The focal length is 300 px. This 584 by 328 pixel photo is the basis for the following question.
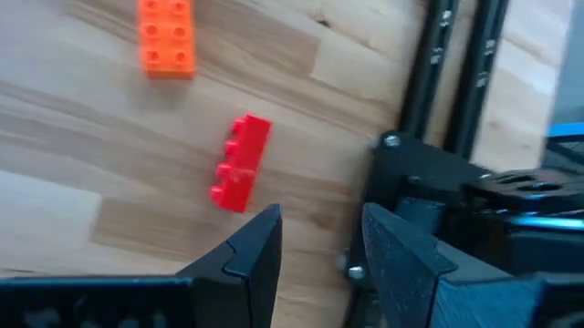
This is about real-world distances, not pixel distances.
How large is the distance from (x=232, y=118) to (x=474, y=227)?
17.2 centimetres

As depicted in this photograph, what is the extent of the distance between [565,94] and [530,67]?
4.910 ft

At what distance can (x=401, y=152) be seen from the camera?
0.787 ft

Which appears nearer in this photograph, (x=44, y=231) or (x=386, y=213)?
(x=386, y=213)

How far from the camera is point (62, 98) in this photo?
0.629 ft

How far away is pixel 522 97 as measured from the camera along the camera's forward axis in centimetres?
31.8

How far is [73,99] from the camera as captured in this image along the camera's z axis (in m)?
0.19

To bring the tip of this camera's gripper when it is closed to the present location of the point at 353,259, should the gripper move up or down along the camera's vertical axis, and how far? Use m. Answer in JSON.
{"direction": "down", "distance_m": 0.057}

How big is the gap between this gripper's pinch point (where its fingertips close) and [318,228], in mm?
143

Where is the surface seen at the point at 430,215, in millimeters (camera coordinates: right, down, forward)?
(86, 33, 192)

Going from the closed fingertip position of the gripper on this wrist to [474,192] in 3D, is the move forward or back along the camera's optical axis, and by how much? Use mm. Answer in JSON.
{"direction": "forward", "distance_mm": 47}

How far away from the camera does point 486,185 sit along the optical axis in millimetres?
158

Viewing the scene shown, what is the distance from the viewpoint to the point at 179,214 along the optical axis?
0.703 ft

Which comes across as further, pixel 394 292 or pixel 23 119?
pixel 23 119

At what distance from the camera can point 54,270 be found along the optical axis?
0.625ft

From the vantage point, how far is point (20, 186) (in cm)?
18.5

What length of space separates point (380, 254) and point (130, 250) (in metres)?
0.19

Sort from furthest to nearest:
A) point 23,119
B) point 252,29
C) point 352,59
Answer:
1. point 352,59
2. point 252,29
3. point 23,119

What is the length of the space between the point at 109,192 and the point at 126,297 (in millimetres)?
197

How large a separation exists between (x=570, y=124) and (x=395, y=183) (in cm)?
168.1

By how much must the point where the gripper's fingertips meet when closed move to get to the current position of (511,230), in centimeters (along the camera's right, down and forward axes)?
(7.6, 0.8, 0.9)

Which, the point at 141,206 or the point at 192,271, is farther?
the point at 141,206

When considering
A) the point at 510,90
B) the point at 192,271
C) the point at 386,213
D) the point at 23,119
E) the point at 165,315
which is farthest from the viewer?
the point at 510,90

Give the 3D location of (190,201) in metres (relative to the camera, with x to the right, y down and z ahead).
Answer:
(-0.079, 0.027, 0.216)

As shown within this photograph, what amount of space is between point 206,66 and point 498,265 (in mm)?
215

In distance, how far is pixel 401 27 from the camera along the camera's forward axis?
0.892 ft

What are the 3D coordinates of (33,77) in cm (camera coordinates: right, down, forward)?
(-16.9, -5.6, 18.7)
